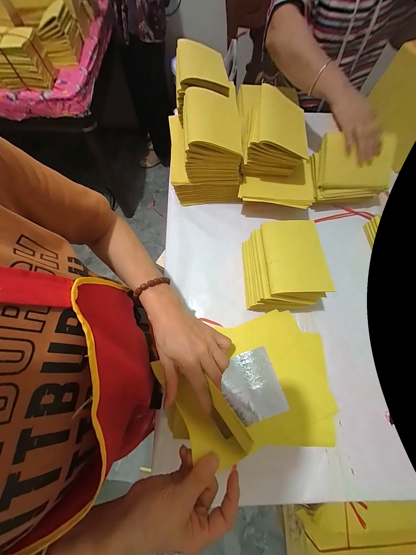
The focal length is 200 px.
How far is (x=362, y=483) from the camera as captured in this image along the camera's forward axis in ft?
1.135

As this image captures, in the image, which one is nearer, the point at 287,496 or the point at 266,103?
the point at 287,496

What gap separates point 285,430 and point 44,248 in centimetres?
36.1

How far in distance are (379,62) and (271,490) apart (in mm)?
1287

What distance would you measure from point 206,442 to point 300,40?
92.1cm

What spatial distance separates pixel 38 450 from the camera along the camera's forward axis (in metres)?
0.136

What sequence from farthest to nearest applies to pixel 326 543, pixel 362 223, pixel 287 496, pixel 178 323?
pixel 326 543 > pixel 362 223 > pixel 287 496 > pixel 178 323

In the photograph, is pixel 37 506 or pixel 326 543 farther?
pixel 326 543

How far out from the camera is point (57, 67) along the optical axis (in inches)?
36.22

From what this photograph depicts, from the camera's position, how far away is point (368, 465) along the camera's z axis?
35.6cm

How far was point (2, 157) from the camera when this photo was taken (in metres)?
0.168

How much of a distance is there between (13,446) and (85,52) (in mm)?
1549

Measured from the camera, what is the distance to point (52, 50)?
89.2 centimetres

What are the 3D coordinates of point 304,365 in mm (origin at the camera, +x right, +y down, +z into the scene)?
(147, 135, 312)

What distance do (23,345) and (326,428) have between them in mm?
365

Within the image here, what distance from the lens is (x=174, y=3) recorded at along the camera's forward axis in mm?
1098

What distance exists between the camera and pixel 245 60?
950 millimetres

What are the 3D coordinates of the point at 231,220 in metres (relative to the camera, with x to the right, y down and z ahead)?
(0.061, -0.150, 0.537)

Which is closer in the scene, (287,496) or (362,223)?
(287,496)

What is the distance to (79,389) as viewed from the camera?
164 millimetres

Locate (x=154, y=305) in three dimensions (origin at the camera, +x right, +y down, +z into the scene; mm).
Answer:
(-71, 36, 269)

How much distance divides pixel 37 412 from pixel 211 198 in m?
0.511

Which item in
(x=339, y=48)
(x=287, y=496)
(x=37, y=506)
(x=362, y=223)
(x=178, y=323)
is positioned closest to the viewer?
(x=37, y=506)
